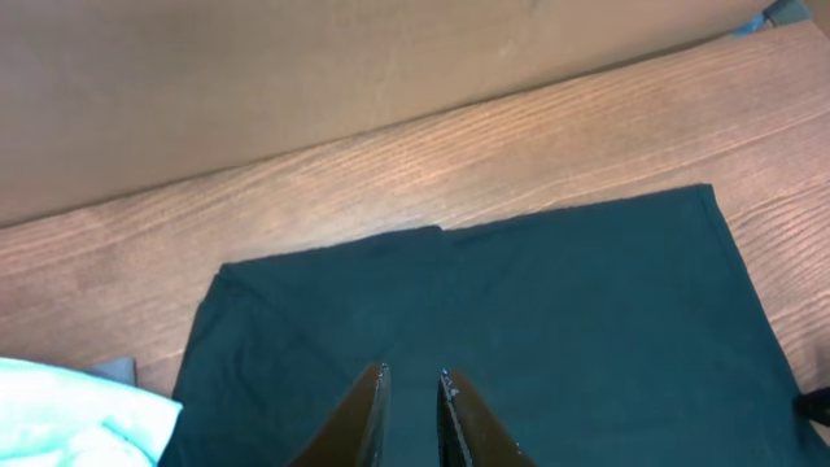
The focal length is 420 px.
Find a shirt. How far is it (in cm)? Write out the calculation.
Location: (519, 324)
Edges: (193, 325), (769, 325)
Size in the image = 769 − 193 = 576 px
True size ≈ 62.3 cm
Depth = focal length × true size / size in the image = 420 × 62.3 / 576 = 45.4 cm
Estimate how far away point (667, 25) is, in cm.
54.7
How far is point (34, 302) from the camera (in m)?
0.36
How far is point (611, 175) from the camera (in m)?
0.53
